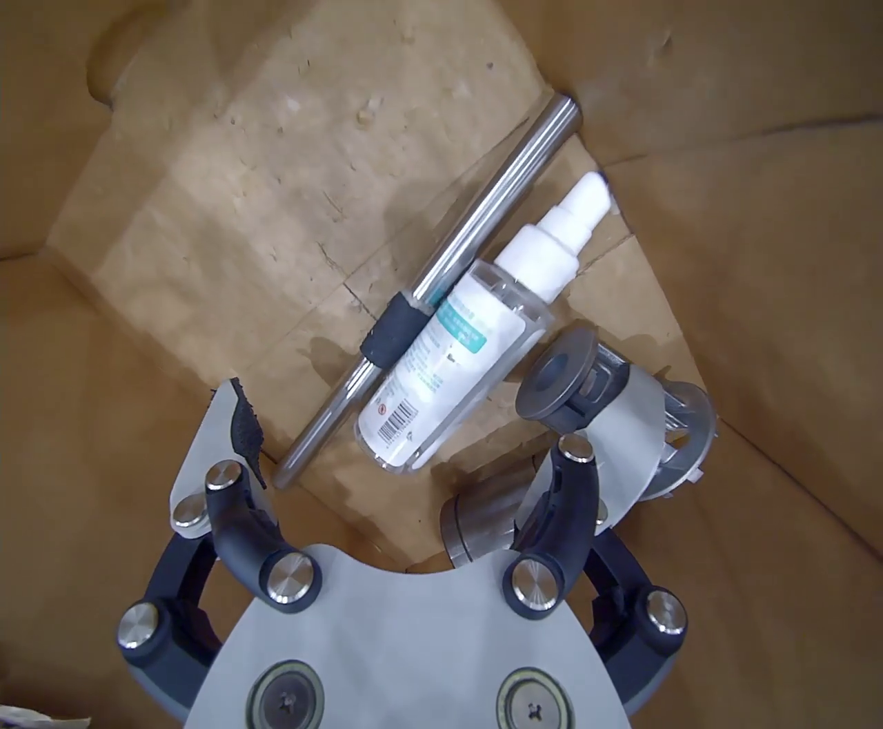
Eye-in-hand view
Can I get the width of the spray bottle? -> To fit around the spray bottle, the fingers should spread 3.8 centimetres.
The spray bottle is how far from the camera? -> By my estimate, the spray bottle is 11.9 centimetres from the camera.
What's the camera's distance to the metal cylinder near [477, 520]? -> Relative to the camera, the metal cylinder near [477, 520] sits at a depth of 16.2 centimetres.
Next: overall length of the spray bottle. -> The length of the spray bottle is about 13.8 centimetres.
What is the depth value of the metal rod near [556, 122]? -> The estimated depth of the metal rod near [556, 122] from the camera is 11.1 centimetres.
